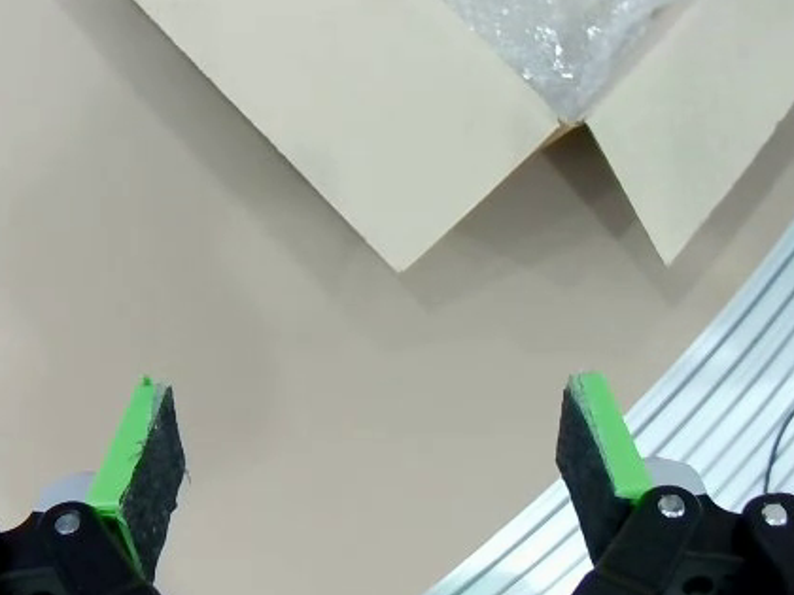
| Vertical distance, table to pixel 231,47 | 5.5 cm |
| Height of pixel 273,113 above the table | 5.0 cm |
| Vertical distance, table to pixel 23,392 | 0.0 cm |
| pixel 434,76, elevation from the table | 8.7 cm |
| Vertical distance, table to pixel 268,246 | 0.0 cm |
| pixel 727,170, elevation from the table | 6.4 cm |
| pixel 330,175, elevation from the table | 5.0 cm |
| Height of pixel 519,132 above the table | 9.3 cm |
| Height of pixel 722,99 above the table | 8.3 cm |
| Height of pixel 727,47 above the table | 9.4 cm |
